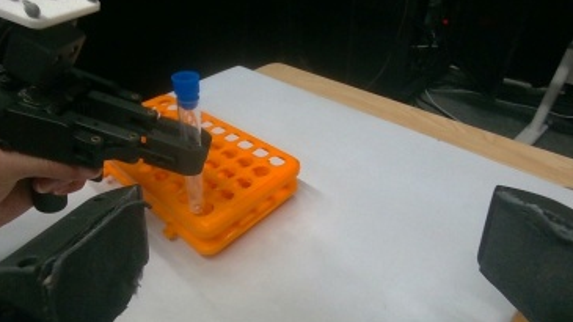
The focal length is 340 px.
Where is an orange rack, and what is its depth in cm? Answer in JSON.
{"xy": [251, 170], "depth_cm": 32.3}
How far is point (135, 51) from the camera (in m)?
1.091
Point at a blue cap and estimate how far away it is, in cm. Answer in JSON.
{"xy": [186, 77], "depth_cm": 21.1}
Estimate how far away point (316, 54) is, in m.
1.613
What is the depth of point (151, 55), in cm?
114.4
